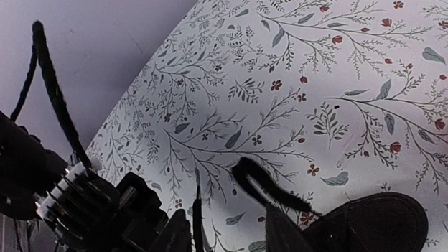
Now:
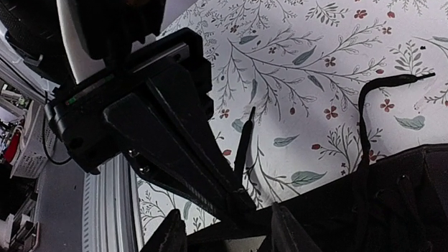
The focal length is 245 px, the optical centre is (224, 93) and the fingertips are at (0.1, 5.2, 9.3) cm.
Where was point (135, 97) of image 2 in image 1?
[118, 250]
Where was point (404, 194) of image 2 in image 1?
out of view
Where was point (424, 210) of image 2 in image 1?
out of view
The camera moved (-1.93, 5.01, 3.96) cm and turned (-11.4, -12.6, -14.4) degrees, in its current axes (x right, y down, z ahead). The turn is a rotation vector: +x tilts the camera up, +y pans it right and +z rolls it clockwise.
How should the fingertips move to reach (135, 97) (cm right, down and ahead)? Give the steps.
In image 1: (118, 250)
Lens distortion: too large to triangulate
Estimated depth ≈ 10.9 cm
Right of the camera ≈ -4.2 cm
Down from the camera ≈ 0.2 cm
From the fingertips = (right, down, depth) - fingertips = (-4.2, 0.2, 10.9) - (0.1, 5.2, 9.3) = (-4.3, -5.0, 1.6) cm
Is that point where the fingertips would close? no
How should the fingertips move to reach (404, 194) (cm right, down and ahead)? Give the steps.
In image 1: out of view, so can't triangulate
Estimated depth ≈ 10.8 cm
Right of the camera ≈ 10.5 cm
Down from the camera ≈ 5.9 cm
From the fingertips = (right, down, depth) - fingertips = (10.5, 5.9, 10.8) - (0.1, 5.2, 9.3) = (10.4, 0.7, 1.5) cm
Is that point where the fingertips would close? no
